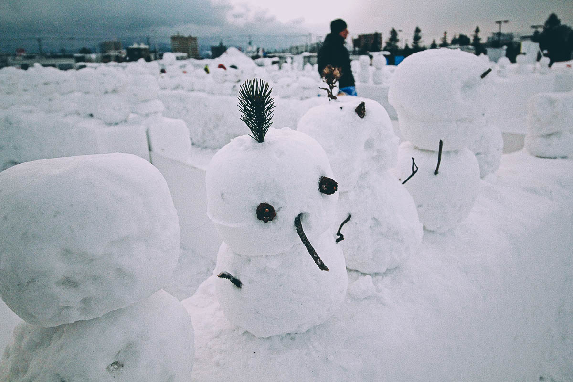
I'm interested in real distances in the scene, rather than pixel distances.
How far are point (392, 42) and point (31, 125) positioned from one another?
28.9ft

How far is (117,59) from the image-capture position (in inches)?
468

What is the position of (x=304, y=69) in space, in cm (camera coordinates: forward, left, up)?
(771, -39, 258)

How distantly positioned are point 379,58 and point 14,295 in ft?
19.7

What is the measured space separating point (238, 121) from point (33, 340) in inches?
162

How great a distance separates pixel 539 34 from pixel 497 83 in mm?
4794

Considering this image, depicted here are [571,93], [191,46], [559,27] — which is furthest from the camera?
[191,46]

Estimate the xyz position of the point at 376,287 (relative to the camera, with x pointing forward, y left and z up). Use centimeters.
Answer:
(161, -40, -43)

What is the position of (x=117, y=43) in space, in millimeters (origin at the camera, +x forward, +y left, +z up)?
(12227, 5716, 4974)

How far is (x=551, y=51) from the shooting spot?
8711 mm

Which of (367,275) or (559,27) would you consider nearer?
(367,275)

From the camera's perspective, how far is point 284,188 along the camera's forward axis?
3.51 feet

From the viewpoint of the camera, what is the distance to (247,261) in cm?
127

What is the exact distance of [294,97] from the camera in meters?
4.48

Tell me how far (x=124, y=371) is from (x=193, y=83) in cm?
550

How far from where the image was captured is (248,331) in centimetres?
133

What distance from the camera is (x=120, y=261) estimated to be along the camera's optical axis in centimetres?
86

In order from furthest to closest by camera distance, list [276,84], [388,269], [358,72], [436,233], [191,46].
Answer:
[191,46] > [358,72] > [276,84] > [436,233] > [388,269]

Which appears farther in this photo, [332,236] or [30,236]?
[332,236]

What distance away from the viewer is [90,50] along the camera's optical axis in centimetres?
1128

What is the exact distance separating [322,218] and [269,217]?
0.20 m

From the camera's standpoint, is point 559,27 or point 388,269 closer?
point 388,269

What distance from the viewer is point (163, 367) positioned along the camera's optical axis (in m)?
0.96
